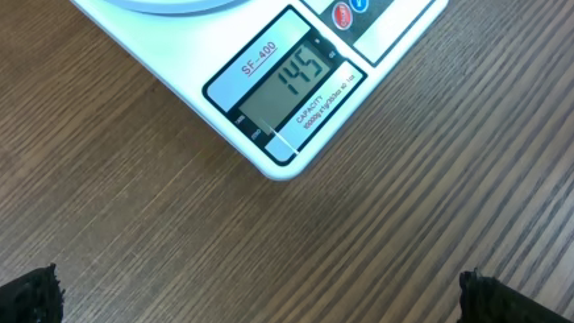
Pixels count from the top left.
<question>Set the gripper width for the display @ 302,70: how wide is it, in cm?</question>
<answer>I'd estimate 2.0 centimetres.</answer>
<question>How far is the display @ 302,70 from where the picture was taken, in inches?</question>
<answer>Somewhere near 8.5 inches.</answer>
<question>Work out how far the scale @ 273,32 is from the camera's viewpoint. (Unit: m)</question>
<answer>Close to 0.218 metres.</answer>
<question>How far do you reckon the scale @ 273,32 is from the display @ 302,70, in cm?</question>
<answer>About 2.5 centimetres.</answer>
